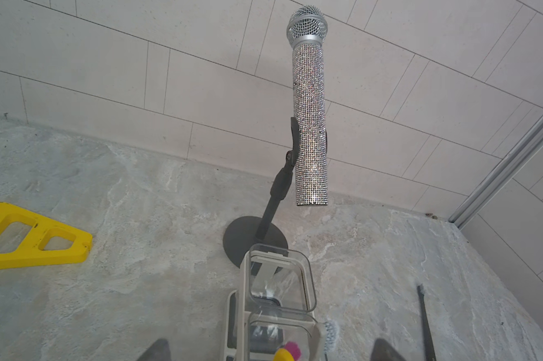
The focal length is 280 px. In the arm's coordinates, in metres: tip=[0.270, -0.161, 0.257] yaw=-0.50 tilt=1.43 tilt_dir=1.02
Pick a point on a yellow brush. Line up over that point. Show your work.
Yellow brush: at (287, 355)
Going straight down, the gripper lands: below the image
Gap right in the image ≈ 0.033 m
Gap up in the image ≈ 0.032 m
Image right, in the arm's axes = (cos(yaw), sin(yaw)) = (cos(-0.50), sin(-0.50)) = (0.878, -0.479)
Image up, in the arm's axes = (-sin(yaw), cos(yaw)) = (0.479, 0.878)
Move = gap right · image right + gap up · image up = 0.033 · (0.878, -0.479) + 0.032 · (0.479, 0.878) = (0.044, 0.012) m
Goal = tip + move = (0.270, -0.161) + (0.044, 0.012) = (0.314, -0.149) m
Length of the move = √(0.044² + 0.012²) = 0.046 m
Lined up before moving (within 0.02 m)? 0.046 ≥ 0.02, so no
